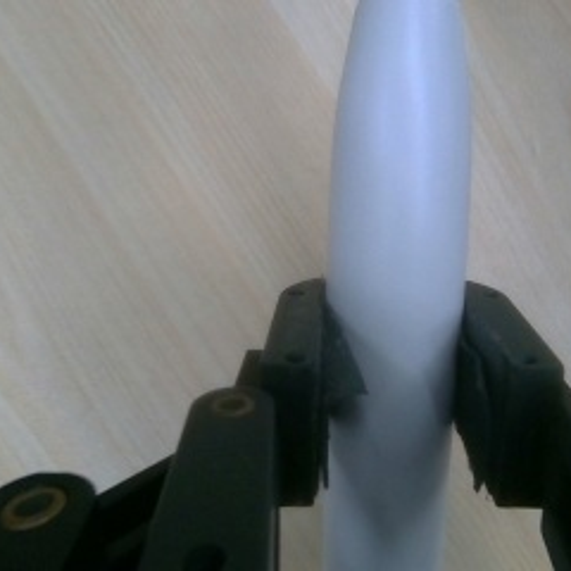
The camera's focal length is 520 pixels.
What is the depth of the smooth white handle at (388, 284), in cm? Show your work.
Real size ~ 2.3 cm
Endpoints: (326, 282), (462, 288)
Apparent size = sqrt((462 - 326)**2 + (288 - 282)**2) = 136 px
Depth = focal length * real size / apparent size = 520 * 2.3 / 136 = 8.8 cm
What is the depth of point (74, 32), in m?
0.165
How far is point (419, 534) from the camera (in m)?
0.093
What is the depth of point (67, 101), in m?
0.166
